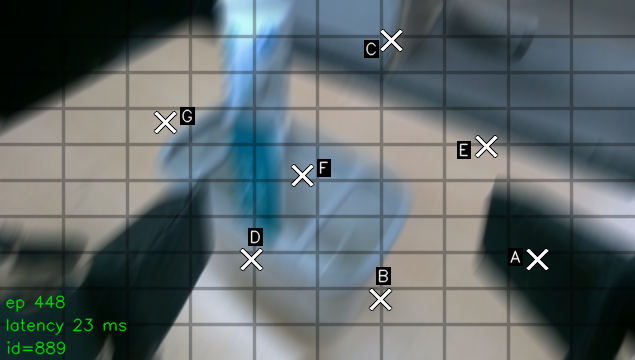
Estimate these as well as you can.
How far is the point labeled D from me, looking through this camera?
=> About 19.6 cm.
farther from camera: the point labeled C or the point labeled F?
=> I'd go with the point labeled C.
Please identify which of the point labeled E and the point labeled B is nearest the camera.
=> the point labeled B
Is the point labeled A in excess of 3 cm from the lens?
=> yes
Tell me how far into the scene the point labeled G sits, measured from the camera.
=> That's 38.4 cm.
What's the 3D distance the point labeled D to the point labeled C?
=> Somewhere around 135.9 cm.
